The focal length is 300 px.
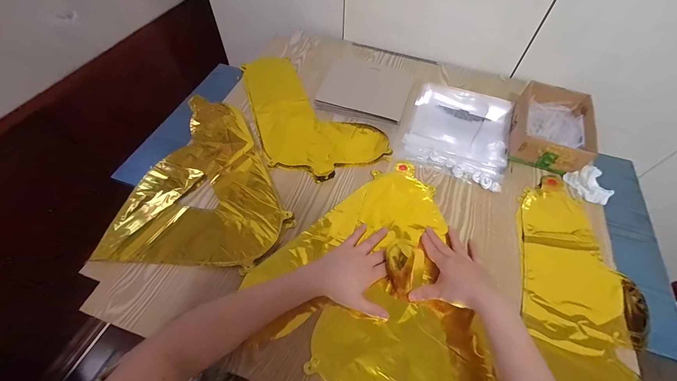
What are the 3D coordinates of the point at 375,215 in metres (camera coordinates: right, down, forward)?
(0.064, 0.044, 0.521)

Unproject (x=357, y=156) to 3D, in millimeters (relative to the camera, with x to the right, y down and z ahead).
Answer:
(37, -67, 589)

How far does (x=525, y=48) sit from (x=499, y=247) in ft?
1.731

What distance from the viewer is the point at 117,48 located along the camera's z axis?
0.850 meters

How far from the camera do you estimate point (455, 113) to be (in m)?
0.665

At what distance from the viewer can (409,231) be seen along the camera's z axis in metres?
0.506

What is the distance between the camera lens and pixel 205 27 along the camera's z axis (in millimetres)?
974

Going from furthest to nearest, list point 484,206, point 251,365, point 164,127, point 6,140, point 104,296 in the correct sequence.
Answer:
point 6,140 > point 164,127 > point 484,206 > point 104,296 > point 251,365

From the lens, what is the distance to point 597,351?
41.4cm

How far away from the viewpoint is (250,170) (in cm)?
56.2

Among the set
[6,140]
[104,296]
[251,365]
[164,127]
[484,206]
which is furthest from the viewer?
[6,140]

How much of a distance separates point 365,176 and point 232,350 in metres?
0.353

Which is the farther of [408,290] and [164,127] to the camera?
[164,127]

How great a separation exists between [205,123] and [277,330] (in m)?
0.448

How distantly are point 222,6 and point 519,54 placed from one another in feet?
3.160

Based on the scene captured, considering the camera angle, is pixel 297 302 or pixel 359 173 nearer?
pixel 297 302

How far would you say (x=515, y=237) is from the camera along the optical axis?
50.6cm

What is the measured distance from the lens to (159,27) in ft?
3.004

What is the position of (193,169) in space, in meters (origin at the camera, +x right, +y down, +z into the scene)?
(-0.270, -0.040, 0.550)

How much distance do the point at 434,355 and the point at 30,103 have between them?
3.416 ft

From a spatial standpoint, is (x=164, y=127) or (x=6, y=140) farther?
(x=6, y=140)

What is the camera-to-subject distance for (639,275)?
50.8 centimetres

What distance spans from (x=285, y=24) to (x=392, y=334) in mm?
1301
